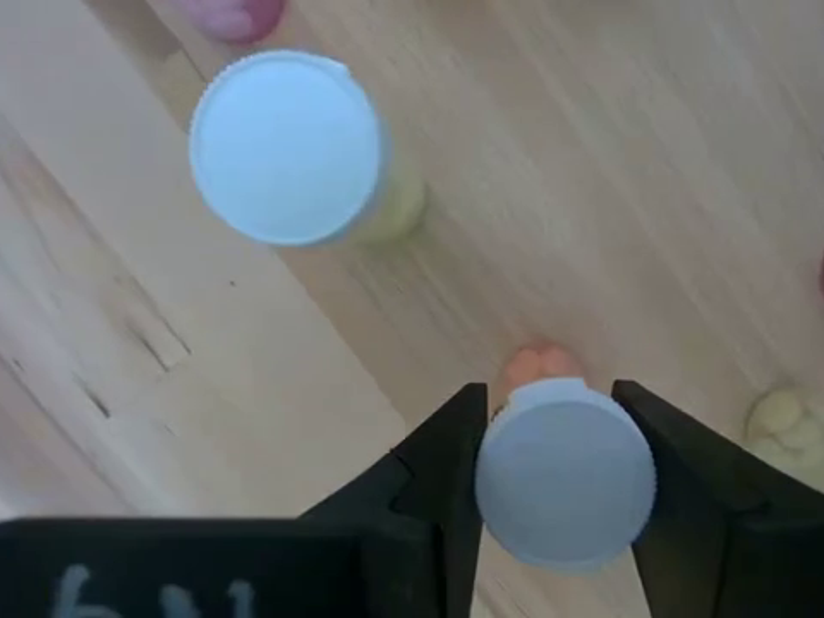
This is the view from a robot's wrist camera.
(1) Which side of the white cap seen at (565, 472), right or left as the camera sees it, would you poke so that it slides farther from the yellow bottle seen at (290, 146)?
(1) left (2) right
Solution: 1
(2) Is a rightward move in the image the correct choice for getting from the white cap seen at (565, 472) to the yellow bottle seen at (290, 146)?
(1) no (2) yes
Solution: 1
